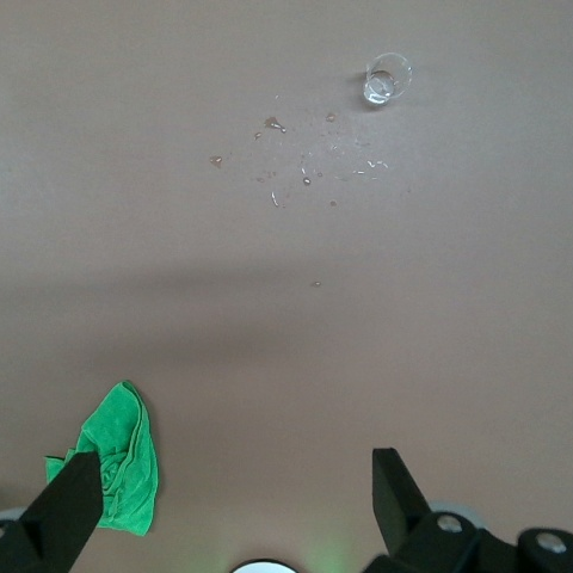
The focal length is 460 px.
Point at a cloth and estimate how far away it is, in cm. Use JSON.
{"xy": [123, 461], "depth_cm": 66.3}
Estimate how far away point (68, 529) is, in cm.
12.5
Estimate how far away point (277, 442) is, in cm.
68.2
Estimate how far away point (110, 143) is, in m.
0.614
